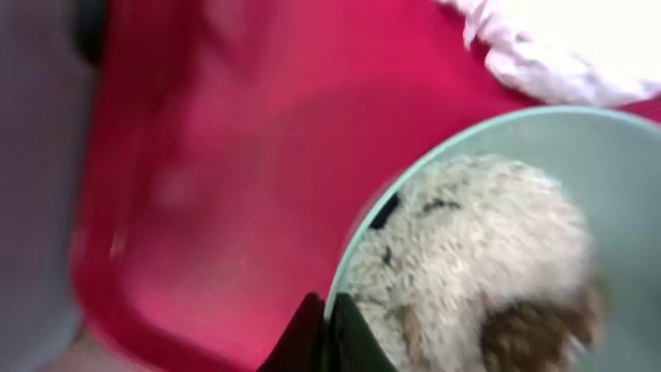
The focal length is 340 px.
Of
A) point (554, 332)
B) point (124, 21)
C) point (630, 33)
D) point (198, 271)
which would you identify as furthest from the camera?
point (198, 271)

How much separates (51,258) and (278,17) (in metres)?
0.151

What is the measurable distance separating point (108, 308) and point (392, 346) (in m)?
0.142

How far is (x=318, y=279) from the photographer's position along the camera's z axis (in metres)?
0.155

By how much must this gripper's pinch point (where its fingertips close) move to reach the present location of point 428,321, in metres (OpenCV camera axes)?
(0.039, 0.017, 0.032)

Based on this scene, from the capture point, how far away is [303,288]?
0.157m

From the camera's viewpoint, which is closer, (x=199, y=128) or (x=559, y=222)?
(x=559, y=222)

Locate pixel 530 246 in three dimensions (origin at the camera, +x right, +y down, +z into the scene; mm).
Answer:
(76, 23, 124)

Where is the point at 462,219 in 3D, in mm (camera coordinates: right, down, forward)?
(51, 13, 126)

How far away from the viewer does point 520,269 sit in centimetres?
12.4

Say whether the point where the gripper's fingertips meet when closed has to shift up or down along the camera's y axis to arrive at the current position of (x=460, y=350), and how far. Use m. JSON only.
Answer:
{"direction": "down", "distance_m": 0.028}

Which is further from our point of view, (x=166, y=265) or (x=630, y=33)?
(x=166, y=265)

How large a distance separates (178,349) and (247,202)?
0.287ft

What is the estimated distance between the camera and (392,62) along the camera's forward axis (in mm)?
137

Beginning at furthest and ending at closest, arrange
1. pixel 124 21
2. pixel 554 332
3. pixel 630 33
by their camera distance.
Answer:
pixel 124 21, pixel 554 332, pixel 630 33

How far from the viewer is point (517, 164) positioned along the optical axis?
120mm

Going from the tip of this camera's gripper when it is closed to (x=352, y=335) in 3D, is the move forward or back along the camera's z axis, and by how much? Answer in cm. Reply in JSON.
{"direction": "back", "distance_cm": 2.7}

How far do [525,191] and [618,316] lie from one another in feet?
0.179

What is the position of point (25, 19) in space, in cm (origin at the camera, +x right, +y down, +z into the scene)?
(-10.2, -5.6, 11.2)

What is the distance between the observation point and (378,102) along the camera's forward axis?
0.140m

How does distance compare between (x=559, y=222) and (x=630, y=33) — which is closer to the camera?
(x=630, y=33)

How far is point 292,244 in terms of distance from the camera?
155 millimetres

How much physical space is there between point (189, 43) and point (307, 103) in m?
0.061

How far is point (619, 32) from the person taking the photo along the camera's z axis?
0.313 feet

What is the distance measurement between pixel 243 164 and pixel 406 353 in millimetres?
104

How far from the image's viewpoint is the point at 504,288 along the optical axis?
125mm

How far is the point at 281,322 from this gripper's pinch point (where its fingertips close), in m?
0.077
